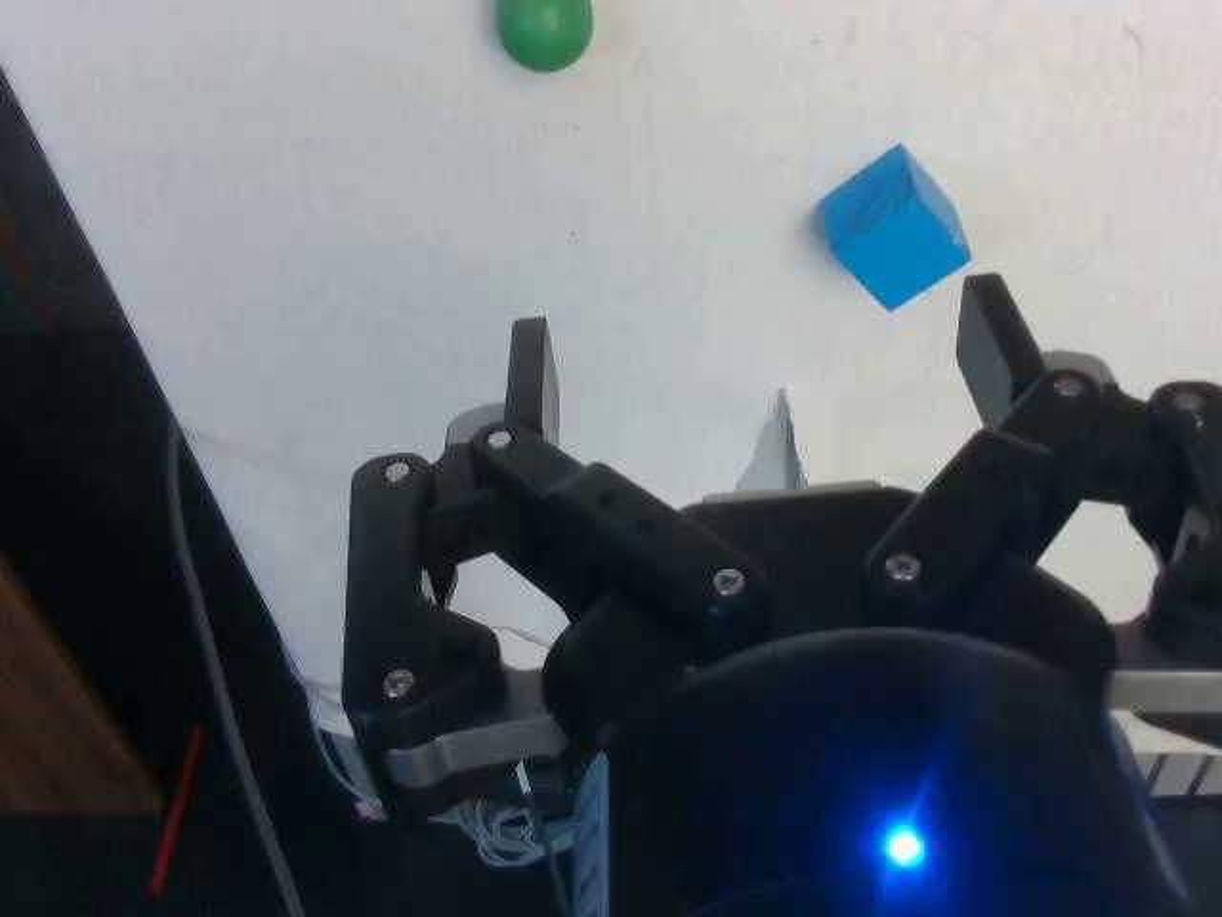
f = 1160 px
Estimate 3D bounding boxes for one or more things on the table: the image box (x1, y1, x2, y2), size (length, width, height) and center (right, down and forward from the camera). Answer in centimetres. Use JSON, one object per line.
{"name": "blue cube", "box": [821, 145, 970, 309], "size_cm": [5.7, 5.2, 4.8], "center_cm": [13.9, -11.9, 57.9]}

